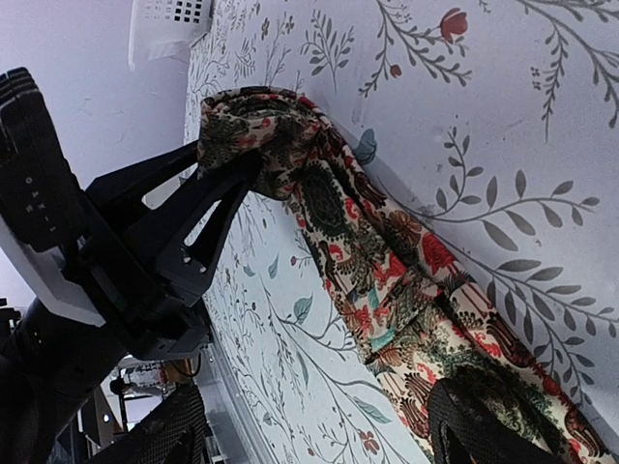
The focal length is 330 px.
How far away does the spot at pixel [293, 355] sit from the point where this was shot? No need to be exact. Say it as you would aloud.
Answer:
twenty-two centimetres
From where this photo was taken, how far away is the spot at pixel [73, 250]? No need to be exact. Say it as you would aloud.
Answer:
twelve centimetres
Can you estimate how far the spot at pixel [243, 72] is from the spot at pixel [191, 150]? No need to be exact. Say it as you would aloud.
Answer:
fifteen centimetres
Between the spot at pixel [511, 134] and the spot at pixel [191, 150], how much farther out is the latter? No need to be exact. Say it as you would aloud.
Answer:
eight centimetres
